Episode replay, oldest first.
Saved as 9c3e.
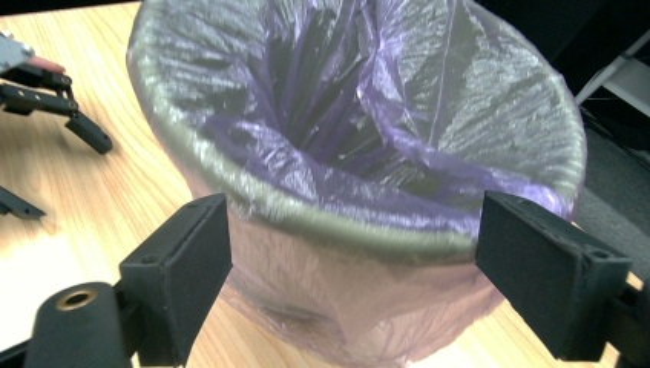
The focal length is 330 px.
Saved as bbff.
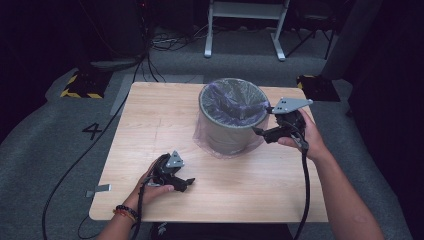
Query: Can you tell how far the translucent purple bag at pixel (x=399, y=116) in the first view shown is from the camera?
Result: About 19.3 cm.
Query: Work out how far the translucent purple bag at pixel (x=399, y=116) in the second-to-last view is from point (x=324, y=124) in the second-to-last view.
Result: Straight line: 6.2 cm.
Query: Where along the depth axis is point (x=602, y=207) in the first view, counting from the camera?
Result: The camera is 140.6 cm from point (x=602, y=207) in the first view.
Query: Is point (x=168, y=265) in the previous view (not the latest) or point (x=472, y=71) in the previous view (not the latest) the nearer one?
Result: The nearer one is point (x=168, y=265) in the previous view (not the latest).
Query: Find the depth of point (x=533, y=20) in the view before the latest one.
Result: Somewhere near 150.2 cm.
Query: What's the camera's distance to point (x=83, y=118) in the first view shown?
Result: Roughly 29.8 cm from the viewpoint.
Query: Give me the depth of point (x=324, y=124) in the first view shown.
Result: Point (x=324, y=124) in the first view shown sits about 23.7 cm away.
